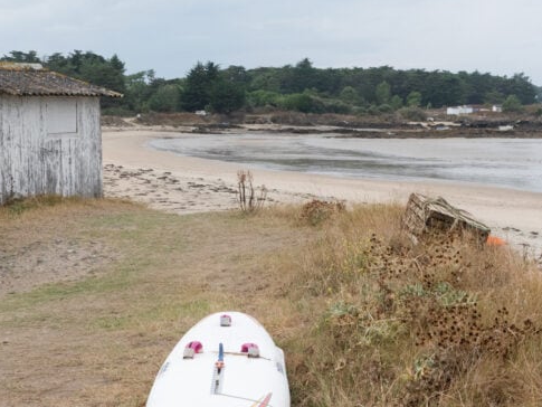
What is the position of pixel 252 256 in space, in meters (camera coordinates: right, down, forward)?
(-0.26, 0.73, 13.11)

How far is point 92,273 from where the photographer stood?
495 inches

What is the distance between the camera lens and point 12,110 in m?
18.2

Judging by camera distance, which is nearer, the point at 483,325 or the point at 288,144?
the point at 483,325

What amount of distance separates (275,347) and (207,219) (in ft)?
35.5

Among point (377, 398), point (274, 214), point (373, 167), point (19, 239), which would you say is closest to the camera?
point (377, 398)

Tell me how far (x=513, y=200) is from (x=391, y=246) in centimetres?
1608

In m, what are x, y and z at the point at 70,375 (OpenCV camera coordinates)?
(-1.68, 1.44, 7.94)

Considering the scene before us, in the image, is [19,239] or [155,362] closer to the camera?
[155,362]

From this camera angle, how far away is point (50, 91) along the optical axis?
61.6ft

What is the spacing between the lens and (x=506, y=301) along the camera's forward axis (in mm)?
8359

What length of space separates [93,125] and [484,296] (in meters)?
14.2

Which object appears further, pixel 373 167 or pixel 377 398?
pixel 373 167

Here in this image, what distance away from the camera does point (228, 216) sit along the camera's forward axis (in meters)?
18.5

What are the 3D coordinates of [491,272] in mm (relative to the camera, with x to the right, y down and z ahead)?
(2175, 685, 9605)

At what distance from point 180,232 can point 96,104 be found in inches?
229

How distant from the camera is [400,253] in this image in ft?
34.5

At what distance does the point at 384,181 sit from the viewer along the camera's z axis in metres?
31.8

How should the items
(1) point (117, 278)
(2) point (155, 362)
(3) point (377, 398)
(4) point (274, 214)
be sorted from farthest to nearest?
(4) point (274, 214), (1) point (117, 278), (2) point (155, 362), (3) point (377, 398)

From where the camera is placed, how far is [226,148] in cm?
5347

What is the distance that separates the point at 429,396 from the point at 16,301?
5.92m

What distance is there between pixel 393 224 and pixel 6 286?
5117mm

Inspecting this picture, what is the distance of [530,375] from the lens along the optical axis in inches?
265
